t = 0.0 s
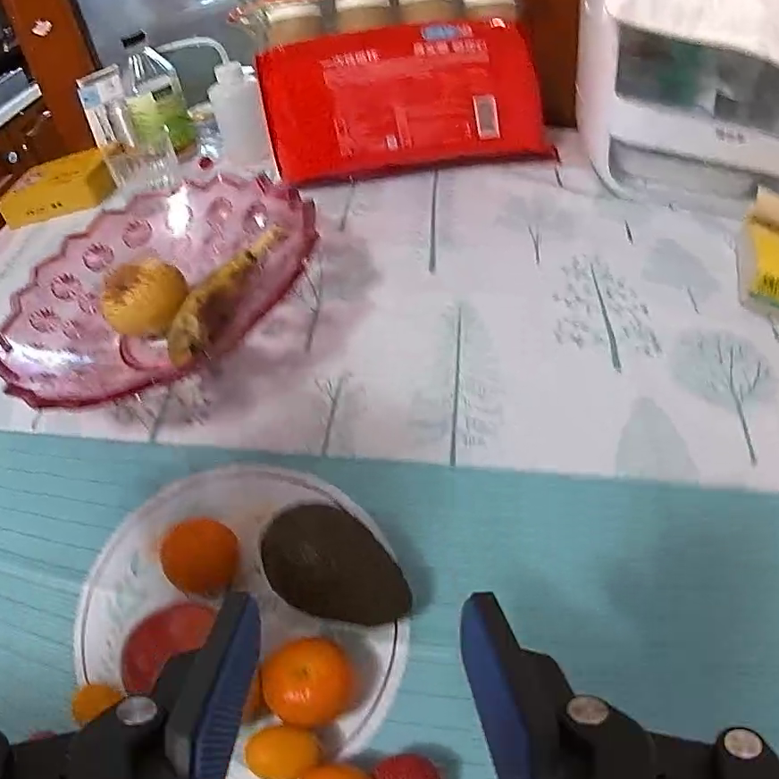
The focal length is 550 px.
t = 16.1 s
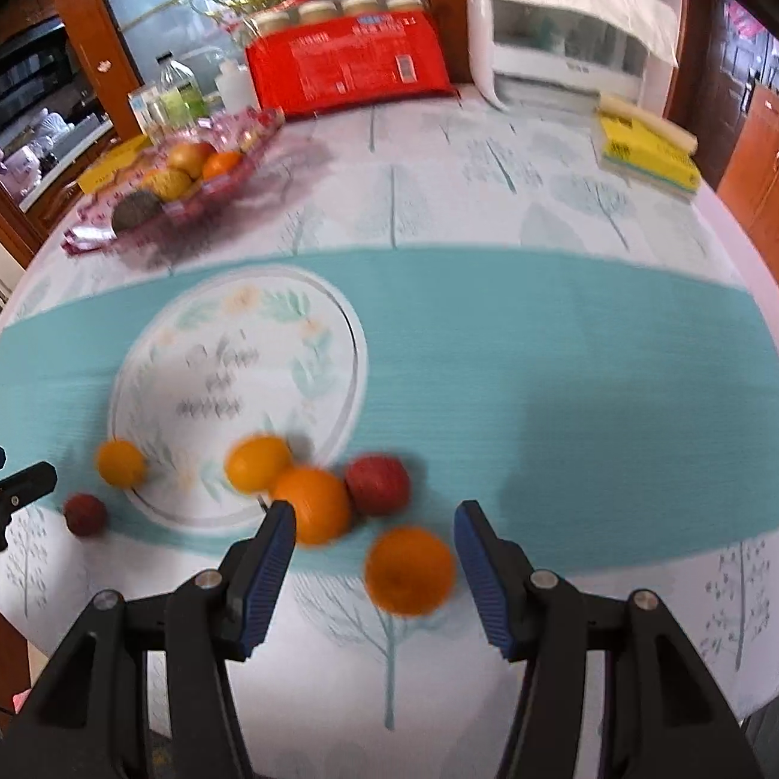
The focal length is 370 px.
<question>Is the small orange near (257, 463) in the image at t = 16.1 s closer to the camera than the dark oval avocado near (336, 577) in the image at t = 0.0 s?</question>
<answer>Yes</answer>
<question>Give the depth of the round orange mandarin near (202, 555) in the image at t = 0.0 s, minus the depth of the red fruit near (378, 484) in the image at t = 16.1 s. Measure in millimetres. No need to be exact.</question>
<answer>117</answer>
